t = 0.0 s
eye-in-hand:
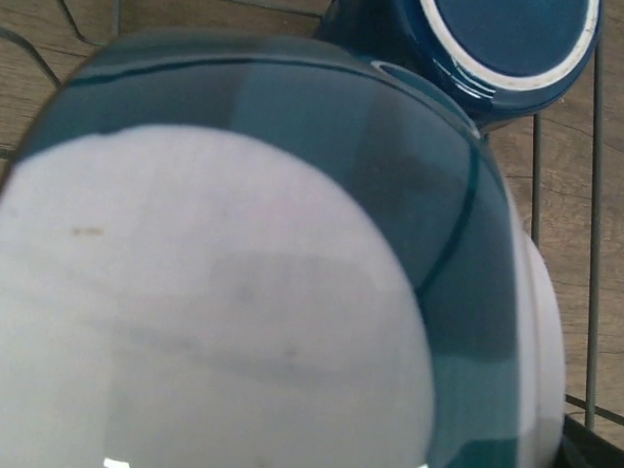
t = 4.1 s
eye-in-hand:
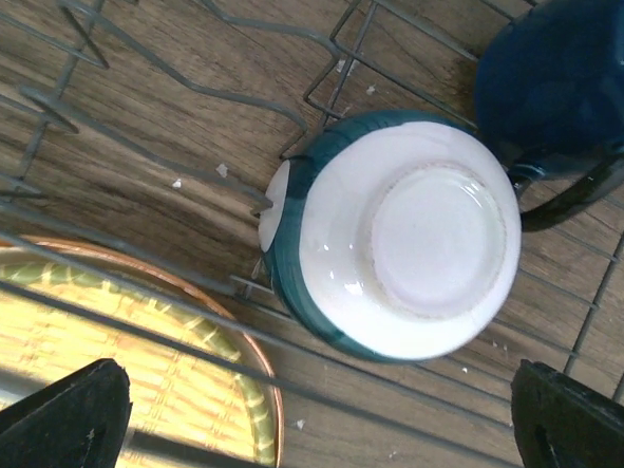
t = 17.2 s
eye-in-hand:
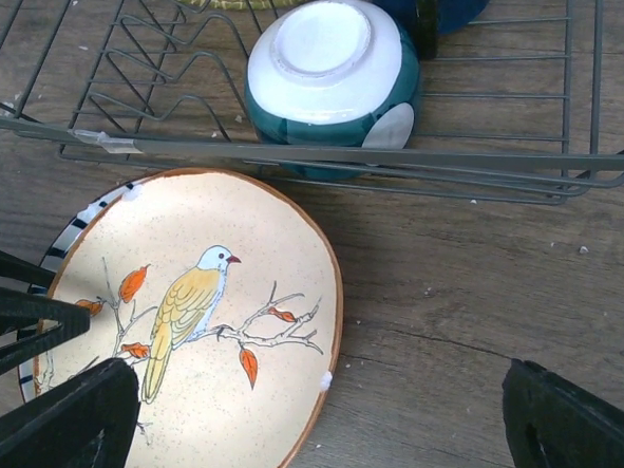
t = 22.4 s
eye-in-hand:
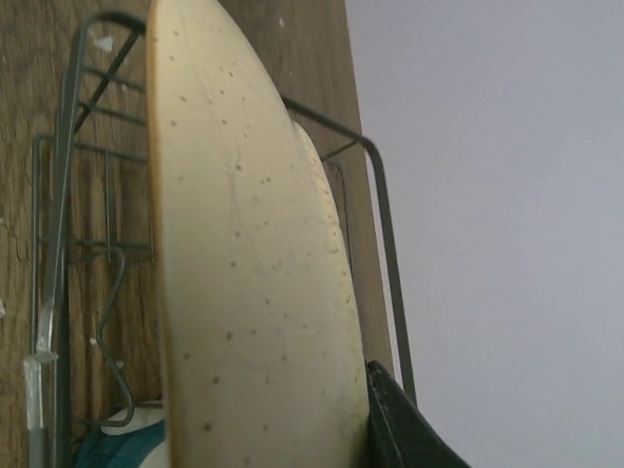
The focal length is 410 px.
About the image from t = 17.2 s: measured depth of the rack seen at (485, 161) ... 16cm
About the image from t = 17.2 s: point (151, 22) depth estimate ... 37cm
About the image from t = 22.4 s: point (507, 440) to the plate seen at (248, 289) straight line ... 49cm
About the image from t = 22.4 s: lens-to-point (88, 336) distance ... 25cm
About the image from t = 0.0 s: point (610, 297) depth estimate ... 29cm
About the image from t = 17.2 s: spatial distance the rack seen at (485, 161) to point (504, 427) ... 16cm
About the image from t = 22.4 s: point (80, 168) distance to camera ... 27cm
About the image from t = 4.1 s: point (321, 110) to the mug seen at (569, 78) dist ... 11cm
